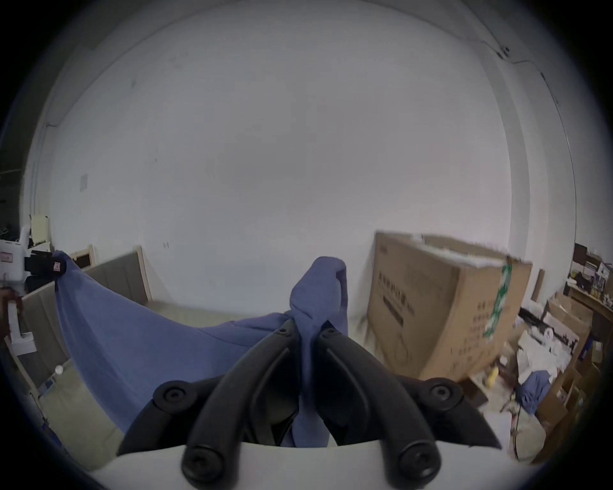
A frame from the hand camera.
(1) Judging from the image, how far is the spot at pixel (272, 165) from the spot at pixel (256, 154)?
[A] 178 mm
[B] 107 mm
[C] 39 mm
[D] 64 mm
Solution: B
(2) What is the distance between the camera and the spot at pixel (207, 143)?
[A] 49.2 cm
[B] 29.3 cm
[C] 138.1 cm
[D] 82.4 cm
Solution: D
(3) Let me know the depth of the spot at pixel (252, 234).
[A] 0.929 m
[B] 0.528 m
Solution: A
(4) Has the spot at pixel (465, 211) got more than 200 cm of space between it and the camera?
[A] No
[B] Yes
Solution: A
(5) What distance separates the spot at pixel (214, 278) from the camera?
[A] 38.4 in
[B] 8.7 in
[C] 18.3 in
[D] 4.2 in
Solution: A
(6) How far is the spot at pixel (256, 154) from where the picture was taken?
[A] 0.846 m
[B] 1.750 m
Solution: A
